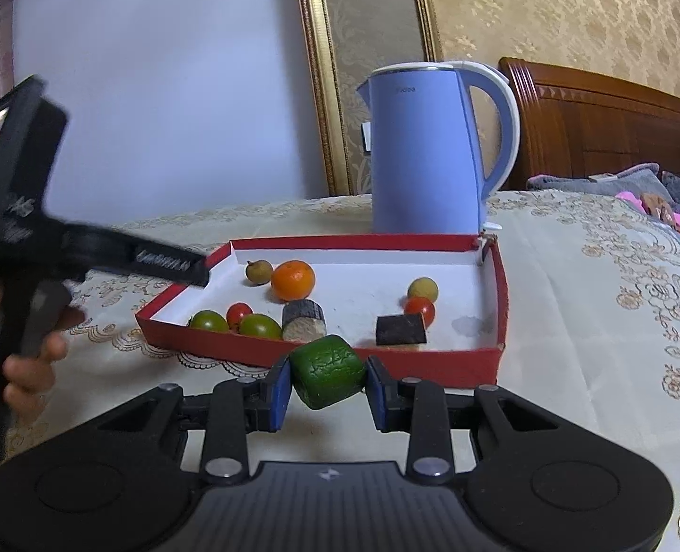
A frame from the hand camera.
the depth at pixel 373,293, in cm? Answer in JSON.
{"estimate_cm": 34.4}
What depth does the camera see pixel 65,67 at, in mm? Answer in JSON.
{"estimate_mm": 886}
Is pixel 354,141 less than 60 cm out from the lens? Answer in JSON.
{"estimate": false}
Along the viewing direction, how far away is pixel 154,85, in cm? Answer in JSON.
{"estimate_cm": 98.3}
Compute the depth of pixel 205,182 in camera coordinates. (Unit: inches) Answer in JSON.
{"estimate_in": 44.8}
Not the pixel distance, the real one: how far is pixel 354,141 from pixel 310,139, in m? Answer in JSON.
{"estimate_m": 0.163}
